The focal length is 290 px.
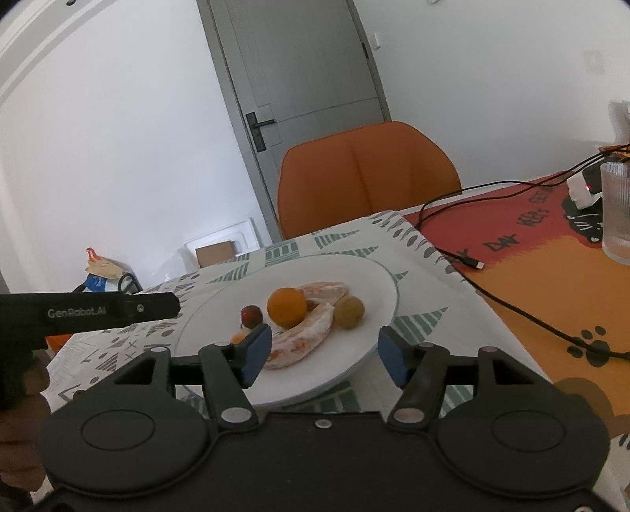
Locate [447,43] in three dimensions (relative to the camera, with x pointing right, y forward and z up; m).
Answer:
(0.439, 0.769, 0.776)

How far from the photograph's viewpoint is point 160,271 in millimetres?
1597

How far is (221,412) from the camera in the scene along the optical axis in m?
0.057

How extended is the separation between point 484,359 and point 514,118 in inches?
35.05

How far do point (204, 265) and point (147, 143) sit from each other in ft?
2.806

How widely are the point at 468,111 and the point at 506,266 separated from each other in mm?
859

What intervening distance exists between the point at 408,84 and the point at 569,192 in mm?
1143

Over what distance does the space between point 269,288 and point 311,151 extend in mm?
527

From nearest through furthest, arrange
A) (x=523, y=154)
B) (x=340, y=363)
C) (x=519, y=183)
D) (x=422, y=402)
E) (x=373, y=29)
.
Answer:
(x=422, y=402) < (x=340, y=363) < (x=519, y=183) < (x=523, y=154) < (x=373, y=29)

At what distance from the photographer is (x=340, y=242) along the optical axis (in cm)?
44.7

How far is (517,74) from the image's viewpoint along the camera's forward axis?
0.550 meters

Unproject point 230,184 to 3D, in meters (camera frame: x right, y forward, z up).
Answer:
(-0.547, 1.624, 0.447)

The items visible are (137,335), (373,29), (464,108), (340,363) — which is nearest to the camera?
(340,363)

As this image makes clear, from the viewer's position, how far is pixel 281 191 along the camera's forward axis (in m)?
0.706

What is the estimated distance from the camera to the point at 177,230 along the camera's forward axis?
5.499 ft

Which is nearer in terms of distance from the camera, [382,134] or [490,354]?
[490,354]

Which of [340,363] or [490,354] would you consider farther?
[340,363]

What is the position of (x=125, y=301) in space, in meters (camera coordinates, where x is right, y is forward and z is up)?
(-0.106, 0.131, -0.022)

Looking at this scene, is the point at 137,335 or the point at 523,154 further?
the point at 523,154

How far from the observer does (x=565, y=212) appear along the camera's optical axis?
1.105 feet

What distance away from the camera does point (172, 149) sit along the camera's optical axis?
1489mm

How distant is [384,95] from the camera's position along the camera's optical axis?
1510mm

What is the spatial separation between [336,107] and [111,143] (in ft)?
4.679
